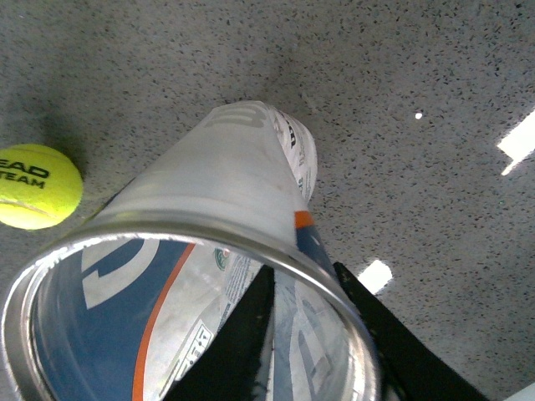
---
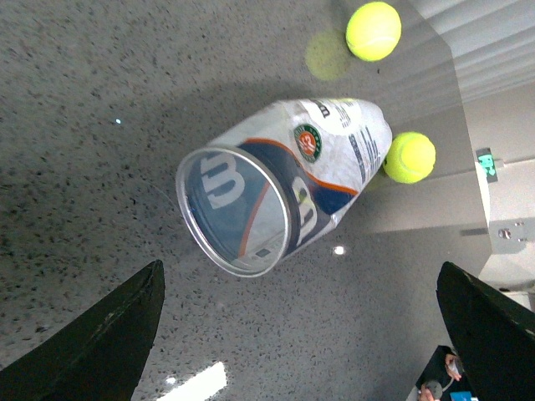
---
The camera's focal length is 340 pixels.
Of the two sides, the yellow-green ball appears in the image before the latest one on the left.
